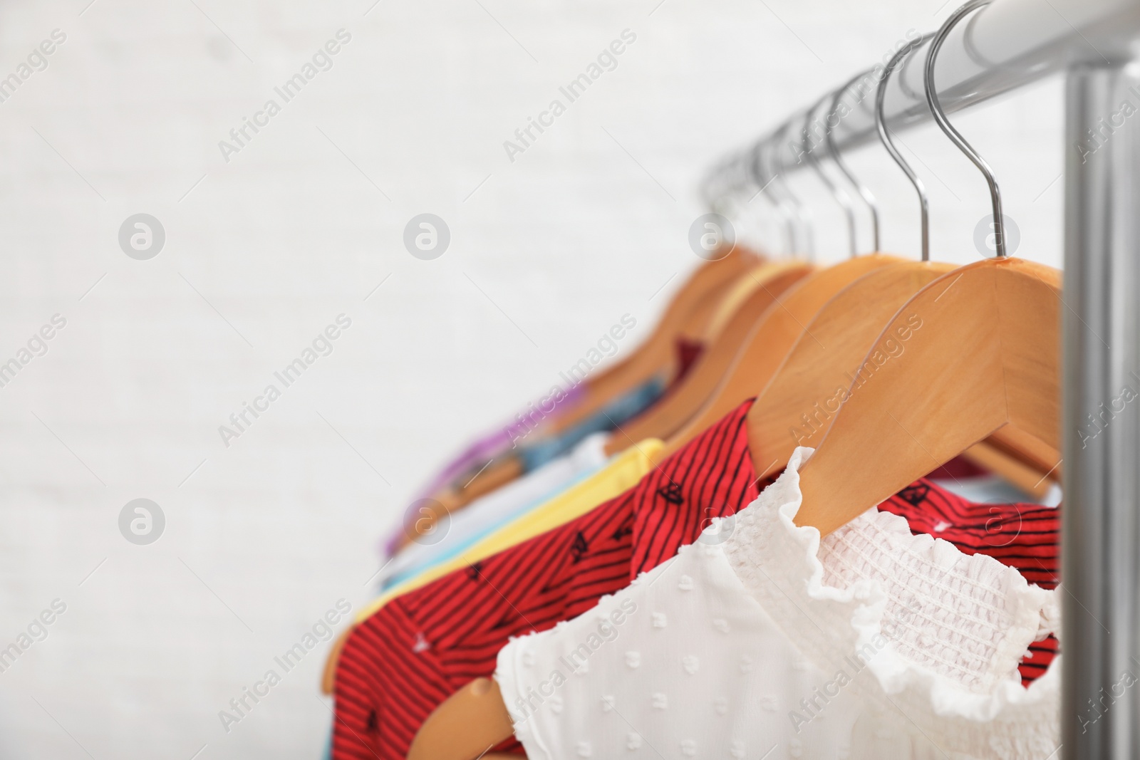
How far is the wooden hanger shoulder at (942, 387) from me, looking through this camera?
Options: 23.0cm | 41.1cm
41.1cm

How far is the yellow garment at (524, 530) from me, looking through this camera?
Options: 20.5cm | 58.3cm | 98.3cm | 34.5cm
58.3cm

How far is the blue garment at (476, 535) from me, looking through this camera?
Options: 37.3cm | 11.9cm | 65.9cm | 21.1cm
65.9cm

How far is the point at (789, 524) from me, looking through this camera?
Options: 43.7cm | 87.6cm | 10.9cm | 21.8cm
43.7cm

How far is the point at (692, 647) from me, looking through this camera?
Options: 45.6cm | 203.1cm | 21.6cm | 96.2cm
45.6cm

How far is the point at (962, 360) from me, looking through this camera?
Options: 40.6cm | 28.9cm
40.6cm

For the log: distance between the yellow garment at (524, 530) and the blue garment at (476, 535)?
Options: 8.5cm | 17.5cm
8.5cm

